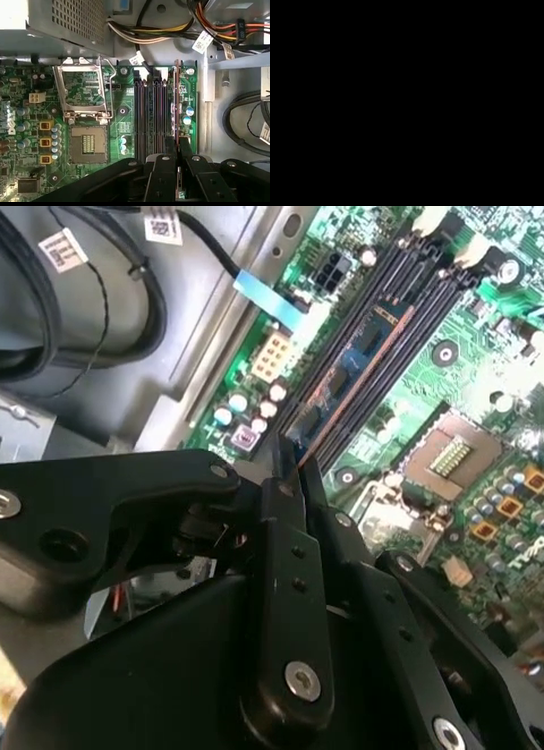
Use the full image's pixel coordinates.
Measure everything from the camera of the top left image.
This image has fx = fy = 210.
Query: Tell me the width of the open processor socket near (89,142) in the real world.
A: 2.9 in B: 1.5 in
Result: B
Query: How far from the camera would you say the green motherboard near (27,124) is?
A: 8.7 in B: 18.4 in
Result: A
Query: What's the length of the vector from the open processor socket near (89,142) to the green motherboard near (27,124)?
A: 5.7 in B: 2.8 in C: 11.7 in
Result: B
